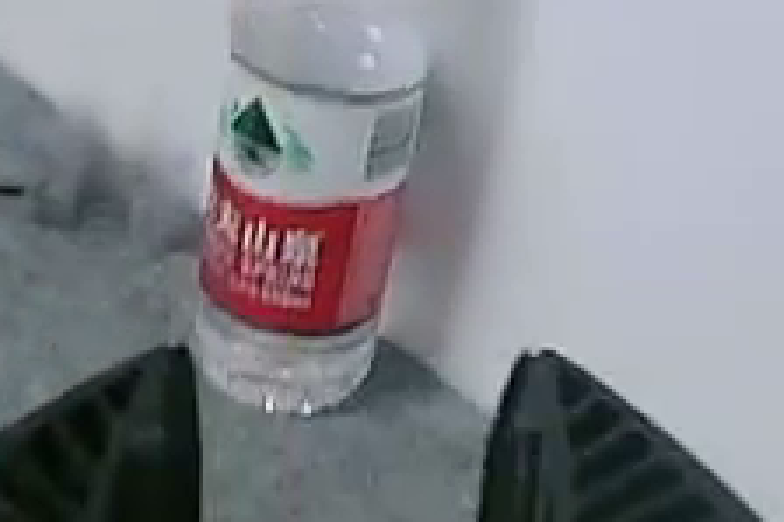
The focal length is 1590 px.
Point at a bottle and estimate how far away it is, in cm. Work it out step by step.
Location: (330, 5)
Endpoints: (233, 55), (424, 81)
Span in the image = sqrt((424 - 233)^2 + (81 - 55)^2) = 193 px
True span: about 5.8 cm
Depth = focal length * true span / span in the image = 1590 * 5.8 / 193 = 47.8 cm
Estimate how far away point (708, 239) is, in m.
0.458
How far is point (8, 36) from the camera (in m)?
0.680
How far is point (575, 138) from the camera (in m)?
0.482
